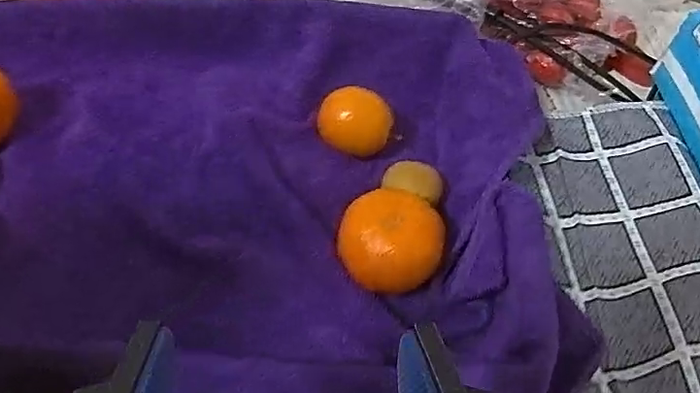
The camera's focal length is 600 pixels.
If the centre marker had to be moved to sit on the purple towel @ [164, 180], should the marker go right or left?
Left
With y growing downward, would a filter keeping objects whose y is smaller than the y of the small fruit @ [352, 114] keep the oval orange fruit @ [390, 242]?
No
